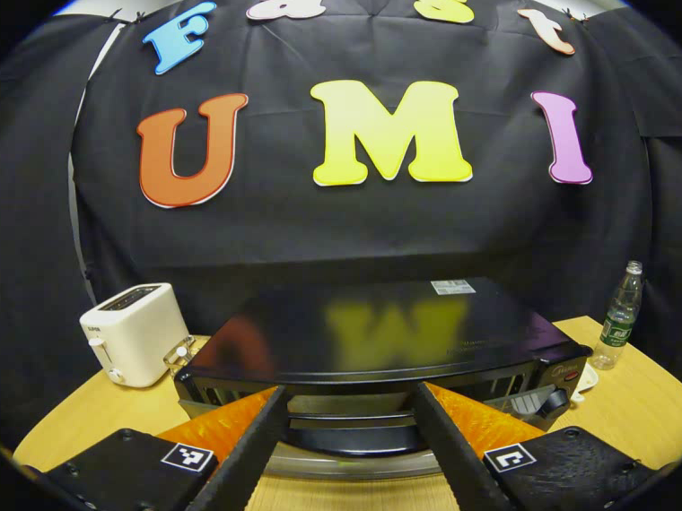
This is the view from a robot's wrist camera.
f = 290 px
### Estimate the distance between the camera and pixel (254, 199).
54 centimeters

### Say which is nearer to the lens: pixel (359, 339) or pixel (463, 106).
Pixel (359, 339)

### distance from camera to pixel (298, 274)?
54 centimeters

